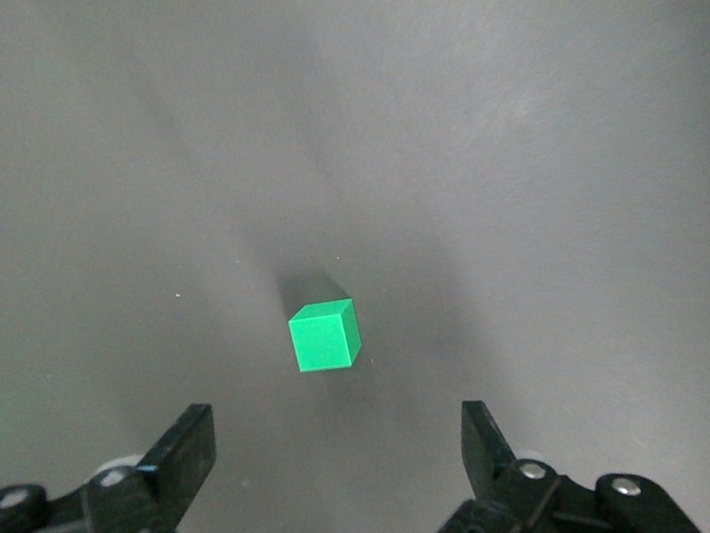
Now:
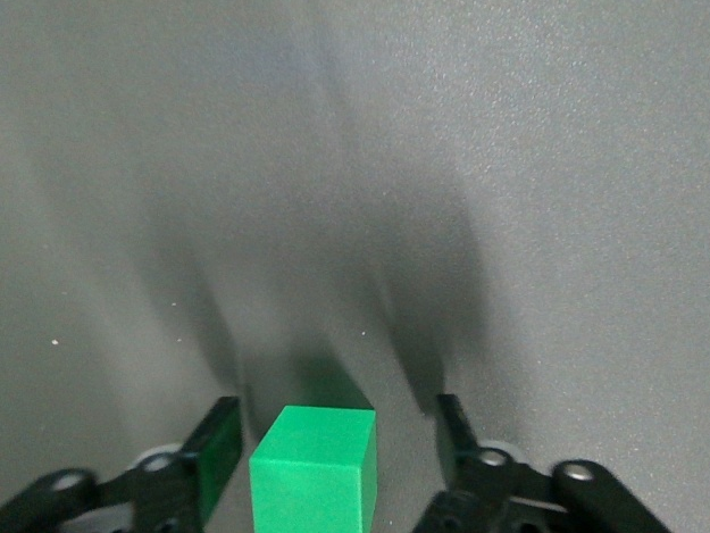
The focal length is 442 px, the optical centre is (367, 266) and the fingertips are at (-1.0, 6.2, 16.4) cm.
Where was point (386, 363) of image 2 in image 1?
[354, 272]
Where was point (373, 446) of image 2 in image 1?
[351, 311]
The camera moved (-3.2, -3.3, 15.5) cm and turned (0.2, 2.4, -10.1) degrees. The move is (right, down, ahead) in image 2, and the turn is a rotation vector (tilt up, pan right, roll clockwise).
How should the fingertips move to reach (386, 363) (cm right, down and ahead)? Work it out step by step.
Same point in image 1: (354, 272)
Lens distortion: small
With the camera's turn undone = (354, 272) rotated by (-0.2, -2.4, 10.1) degrees = (335, 270)
Shift in y = 270 − 363 = -93 px
Pixels from centre = 270 − 266 = 4 px
Depth = (focal length × move down − pixels from centre × move ahead) / shift = (442 × (-3.3) − 4 × 15.5) / (-93) = (-1458.6 − 62) / (-93) = -1520.6 / (-93) = 16.4 cm
Right of the camera = (x − centre x) × depth / focal length = (386 − 367) × 16.4 / 442 = 0.7 cm
Down from the camera = (y − centre y) × depth / focal length = (363 − 266) × 16.4 / 442 = 3.6 cm
Offset = (right, down, depth) − fingertips = (0.7, 3.6, 16.4) − (-1.0, 6.2, 16.4) = (1.7, -2.6, 0.0) cm
Is that point where the fingertips would close? no
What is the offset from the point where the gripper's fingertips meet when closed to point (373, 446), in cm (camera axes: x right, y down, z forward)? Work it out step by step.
Same point in image 1: (351, 311)
Lens distortion: small
With the camera's turn undone = (351, 311) rotated by (-0.2, -2.4, 10.1) degrees = (325, 308)
Shift in y = 308 − 446 = -138 px
Pixels from centre = 308 − 266 = 42 px
Depth = (focal length × move down − pixels from centre × move ahead) / shift = (442 × (-3.3) − 42 × 15.5) / (-138) = (-1458.6 − 651) / (-138) = -2109.6 / (-138) = 15.3 cm
Right of the camera = (x − centre x) × depth / focal length = (373 − 367) × 15.3 / 442 = 0.2 cm
Down from the camera = (y − centre y) × depth / focal length = (446 − 266) × 15.3 / 442 = 6.2 cm
Offset = (right, down, depth) − fingertips = (0.2, 6.2, 15.3) − (-1.0, 6.2, 16.4) = (1.2, 0.0, -1.1) cm
Is that point where the fingertips would close? yes
